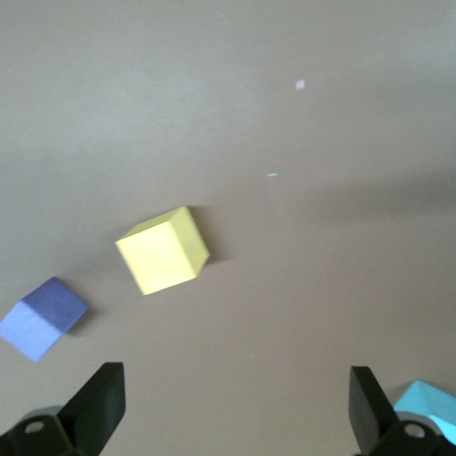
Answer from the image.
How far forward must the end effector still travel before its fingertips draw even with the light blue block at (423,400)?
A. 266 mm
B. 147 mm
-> A
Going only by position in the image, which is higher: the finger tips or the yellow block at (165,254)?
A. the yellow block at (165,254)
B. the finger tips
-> A
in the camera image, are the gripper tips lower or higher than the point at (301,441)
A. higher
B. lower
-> A
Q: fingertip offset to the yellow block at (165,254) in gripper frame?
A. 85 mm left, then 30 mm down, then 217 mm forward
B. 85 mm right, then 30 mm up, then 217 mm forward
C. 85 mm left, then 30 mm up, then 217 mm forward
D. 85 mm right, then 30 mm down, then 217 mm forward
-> C
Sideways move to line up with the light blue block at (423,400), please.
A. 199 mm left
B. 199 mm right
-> B
